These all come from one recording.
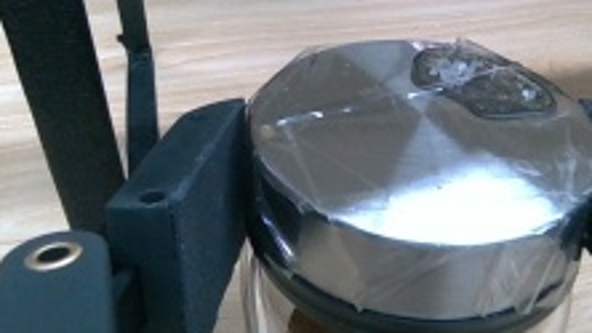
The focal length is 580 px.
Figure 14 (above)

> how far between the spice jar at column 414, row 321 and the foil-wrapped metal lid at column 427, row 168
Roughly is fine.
0.02 meters
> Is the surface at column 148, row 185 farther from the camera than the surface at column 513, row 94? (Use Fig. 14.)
no
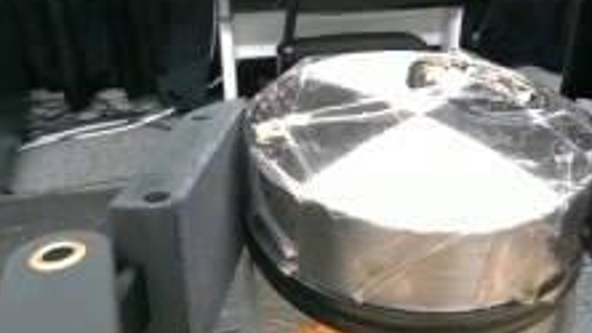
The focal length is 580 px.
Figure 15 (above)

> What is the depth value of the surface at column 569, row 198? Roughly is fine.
0.08 meters
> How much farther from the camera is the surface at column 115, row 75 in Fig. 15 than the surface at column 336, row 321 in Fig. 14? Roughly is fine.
2.08 meters
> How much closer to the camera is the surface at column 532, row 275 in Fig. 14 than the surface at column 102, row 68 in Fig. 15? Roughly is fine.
2.05 meters
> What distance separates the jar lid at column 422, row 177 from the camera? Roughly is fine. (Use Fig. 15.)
0.08 meters
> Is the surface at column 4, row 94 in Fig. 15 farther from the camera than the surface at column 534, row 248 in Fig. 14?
yes
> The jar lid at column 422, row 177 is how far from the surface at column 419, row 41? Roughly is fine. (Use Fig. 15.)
1.44 meters
